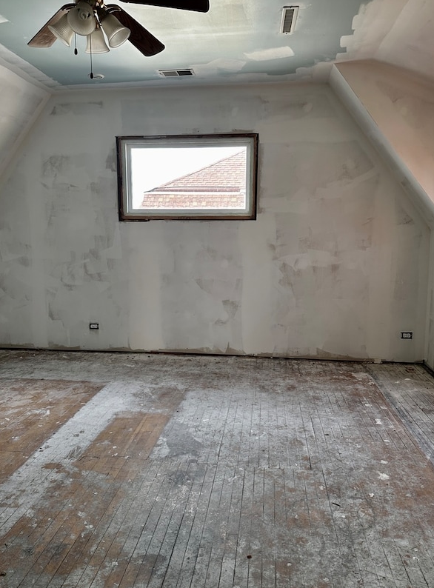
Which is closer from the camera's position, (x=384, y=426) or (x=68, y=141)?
(x=384, y=426)

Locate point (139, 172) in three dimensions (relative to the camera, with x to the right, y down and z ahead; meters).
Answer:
(-0.82, -1.28, 4.89)

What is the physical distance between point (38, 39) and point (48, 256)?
9.31 feet

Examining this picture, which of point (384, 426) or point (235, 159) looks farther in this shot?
point (235, 159)

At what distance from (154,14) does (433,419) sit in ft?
11.0

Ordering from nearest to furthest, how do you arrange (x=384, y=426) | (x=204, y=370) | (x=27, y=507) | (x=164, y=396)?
1. (x=27, y=507)
2. (x=384, y=426)
3. (x=164, y=396)
4. (x=204, y=370)

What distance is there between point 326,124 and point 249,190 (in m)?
0.96

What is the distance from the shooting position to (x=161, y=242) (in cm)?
486

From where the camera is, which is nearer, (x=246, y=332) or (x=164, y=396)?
(x=164, y=396)

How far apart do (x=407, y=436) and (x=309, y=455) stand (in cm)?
74

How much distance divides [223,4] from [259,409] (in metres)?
2.76

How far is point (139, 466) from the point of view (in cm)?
266

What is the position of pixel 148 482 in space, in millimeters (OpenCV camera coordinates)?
(-374, 1028, 2495)

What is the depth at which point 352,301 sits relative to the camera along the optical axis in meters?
4.68

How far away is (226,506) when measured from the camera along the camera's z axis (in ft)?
7.51

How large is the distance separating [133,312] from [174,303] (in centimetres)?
46

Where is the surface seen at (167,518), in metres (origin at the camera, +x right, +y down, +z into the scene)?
(-0.24, 1.07, 2.19)

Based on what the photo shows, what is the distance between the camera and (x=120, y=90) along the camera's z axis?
4.70 m

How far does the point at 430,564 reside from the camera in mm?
1884

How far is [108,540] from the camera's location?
2028 mm

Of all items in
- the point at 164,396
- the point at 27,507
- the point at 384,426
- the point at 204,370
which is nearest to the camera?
the point at 27,507

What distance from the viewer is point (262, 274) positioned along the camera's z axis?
4766 mm

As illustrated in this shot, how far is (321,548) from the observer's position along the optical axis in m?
1.99
